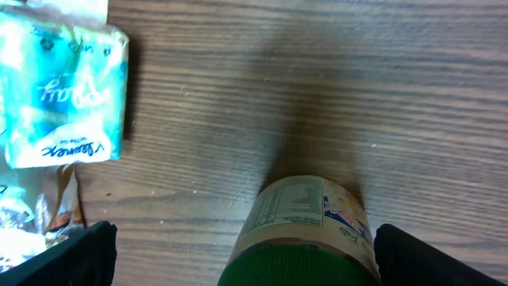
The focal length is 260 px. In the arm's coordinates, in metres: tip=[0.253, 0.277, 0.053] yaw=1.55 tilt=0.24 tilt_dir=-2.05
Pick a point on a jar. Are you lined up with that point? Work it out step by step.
Jar: pixel (305, 218)
Going straight down, the gripper lands at: (253, 230)
Error right in the picture ≈ 0.020 m
Error up in the picture ≈ 0.000 m
Picture right, in the arm's axes = (cos(yaw), sin(yaw)) = (cos(1.55), sin(1.55)) = (0.021, 1.000)
Picture up, in the arm's axes = (-sin(yaw), cos(yaw)) = (-1.000, 0.021)
Move = error right × picture right + error up × picture up = 0.020 × (0.021, 1.000) + 0.000 × (-1.000, 0.021) = (0.000, 0.020) m
Target = tip + move = (0.253, 0.277) + (0.000, 0.020) = (0.253, 0.297) m
Length of the move = √(0.000² + 0.020²) = 0.02000 m
Lined up (within 0.02 m)? 0.02000 ≥ 0.02, so no
